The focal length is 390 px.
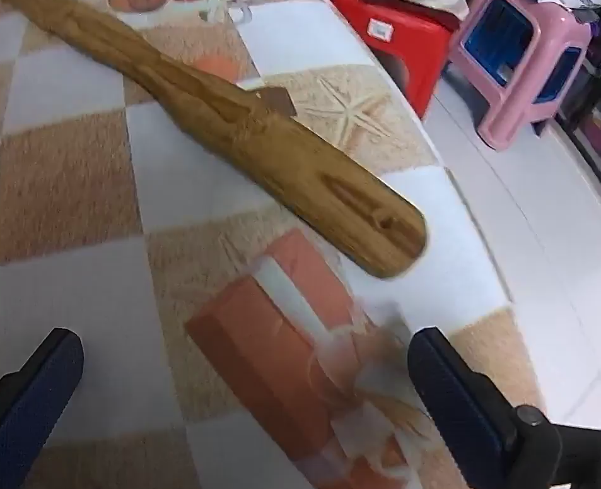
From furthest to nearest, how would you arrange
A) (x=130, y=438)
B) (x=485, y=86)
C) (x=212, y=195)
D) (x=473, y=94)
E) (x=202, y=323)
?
1. (x=473, y=94)
2. (x=485, y=86)
3. (x=212, y=195)
4. (x=202, y=323)
5. (x=130, y=438)

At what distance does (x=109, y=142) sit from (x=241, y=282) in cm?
8.2

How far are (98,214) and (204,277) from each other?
4.7 cm

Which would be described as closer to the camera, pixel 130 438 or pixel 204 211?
pixel 130 438

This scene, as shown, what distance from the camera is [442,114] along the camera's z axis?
108.1cm

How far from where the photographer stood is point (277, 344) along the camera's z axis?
0.120 meters

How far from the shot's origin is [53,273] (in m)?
0.115

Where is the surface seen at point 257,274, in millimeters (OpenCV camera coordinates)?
(-14, 10, 129)

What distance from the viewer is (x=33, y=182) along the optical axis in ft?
0.419

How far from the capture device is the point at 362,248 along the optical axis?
0.423 feet

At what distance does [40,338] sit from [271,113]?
0.119 metres

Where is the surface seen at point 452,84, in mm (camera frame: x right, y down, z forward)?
(527, -519, 1156)

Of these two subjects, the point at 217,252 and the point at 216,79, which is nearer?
the point at 217,252

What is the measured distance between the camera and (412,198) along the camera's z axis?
0.497 feet

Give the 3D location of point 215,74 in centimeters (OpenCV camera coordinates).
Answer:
(-3.8, -8.0, 16.7)

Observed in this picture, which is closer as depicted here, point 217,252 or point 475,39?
point 217,252

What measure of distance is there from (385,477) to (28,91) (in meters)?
0.225

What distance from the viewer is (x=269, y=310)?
0.408ft

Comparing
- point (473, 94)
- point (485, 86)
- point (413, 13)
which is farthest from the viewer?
point (473, 94)

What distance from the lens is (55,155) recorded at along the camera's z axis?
0.135m

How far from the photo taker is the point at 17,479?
0.057 metres

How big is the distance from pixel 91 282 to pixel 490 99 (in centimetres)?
114.6
